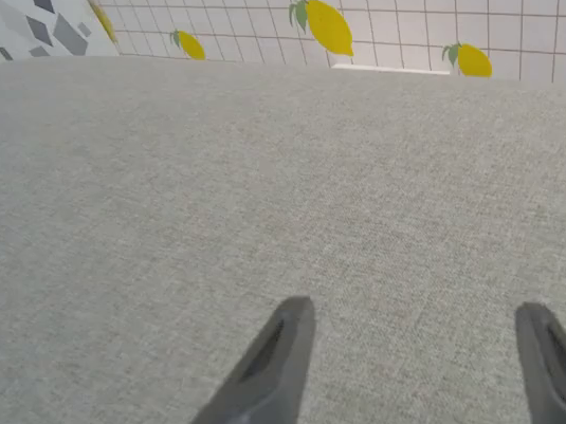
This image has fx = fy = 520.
The distance from the camera to the spot at pixel x=414, y=139 exceeds that to the spot at pixel x=378, y=281 by 2.8 in.
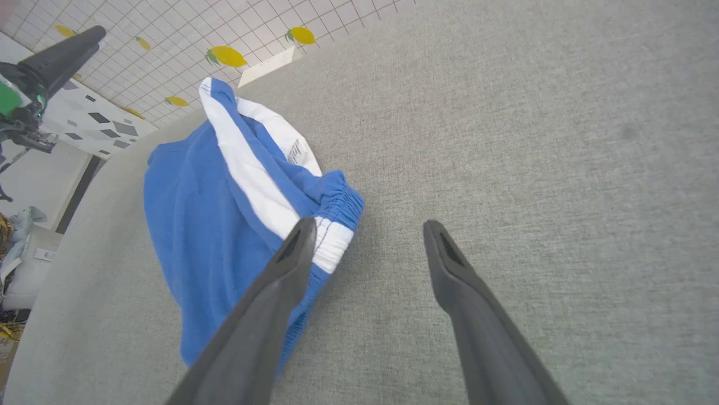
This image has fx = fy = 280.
The distance from the camera to the spot at pixel x=405, y=120 exceeds that to the spot at pixel x=278, y=232 by 1.8 in.
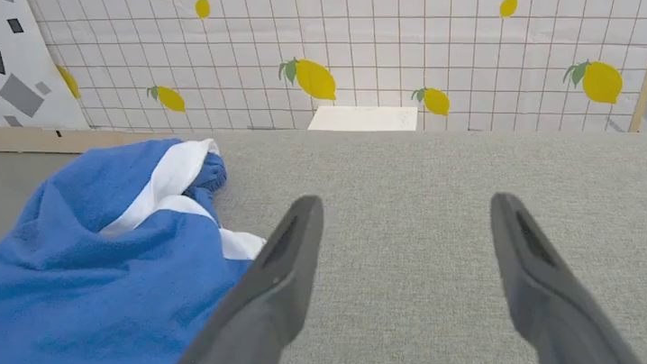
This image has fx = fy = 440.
The distance from the camera to the spot at pixel x=236, y=63 exceeds that to the spot at pixel x=387, y=253 by 26.2 in.
